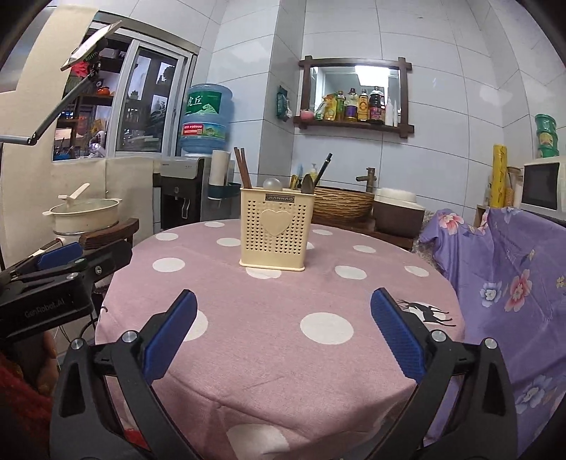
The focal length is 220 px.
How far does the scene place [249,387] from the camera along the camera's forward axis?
0.526 ft

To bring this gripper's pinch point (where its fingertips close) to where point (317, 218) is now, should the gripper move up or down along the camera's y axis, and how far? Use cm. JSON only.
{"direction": "up", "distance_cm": 8.1}

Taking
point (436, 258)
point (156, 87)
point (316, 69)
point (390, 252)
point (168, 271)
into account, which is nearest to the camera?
point (168, 271)

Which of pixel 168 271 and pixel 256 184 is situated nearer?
pixel 168 271

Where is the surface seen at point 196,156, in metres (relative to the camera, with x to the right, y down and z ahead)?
(-0.444, -0.369, 1.005)

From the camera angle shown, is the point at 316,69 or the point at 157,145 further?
the point at 316,69

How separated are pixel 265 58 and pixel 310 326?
1.303 meters

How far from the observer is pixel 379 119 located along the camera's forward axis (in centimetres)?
103.2

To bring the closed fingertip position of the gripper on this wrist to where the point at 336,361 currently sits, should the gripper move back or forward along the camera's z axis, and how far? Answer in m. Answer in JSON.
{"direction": "forward", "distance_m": 0.072}

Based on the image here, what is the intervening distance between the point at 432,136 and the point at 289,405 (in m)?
1.433

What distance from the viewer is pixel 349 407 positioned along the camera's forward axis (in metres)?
0.140

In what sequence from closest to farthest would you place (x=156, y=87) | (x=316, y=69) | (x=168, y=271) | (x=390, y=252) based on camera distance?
(x=168, y=271) → (x=390, y=252) → (x=156, y=87) → (x=316, y=69)

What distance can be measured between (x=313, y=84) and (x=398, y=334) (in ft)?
5.199

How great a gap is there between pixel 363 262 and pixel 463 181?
1.075 meters

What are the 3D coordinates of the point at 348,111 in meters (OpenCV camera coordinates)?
(0.389, -0.700, 1.124)

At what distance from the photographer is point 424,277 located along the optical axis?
425 millimetres

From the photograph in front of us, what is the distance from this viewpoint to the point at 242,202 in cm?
39.6

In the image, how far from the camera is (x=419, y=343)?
6.3 cm

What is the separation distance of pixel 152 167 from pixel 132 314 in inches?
41.52

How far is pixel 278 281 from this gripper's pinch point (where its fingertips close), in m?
0.257

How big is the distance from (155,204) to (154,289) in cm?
97.5

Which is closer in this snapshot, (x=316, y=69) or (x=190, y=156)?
(x=190, y=156)

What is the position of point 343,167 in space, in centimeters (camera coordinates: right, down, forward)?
(37.5, -38.0, 129.2)

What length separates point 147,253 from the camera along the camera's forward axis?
422 mm

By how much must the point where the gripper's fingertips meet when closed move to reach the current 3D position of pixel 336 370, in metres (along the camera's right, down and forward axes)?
(0.054, 0.111, 0.058)

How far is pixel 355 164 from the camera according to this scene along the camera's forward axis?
125.8cm

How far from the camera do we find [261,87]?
100.5 cm
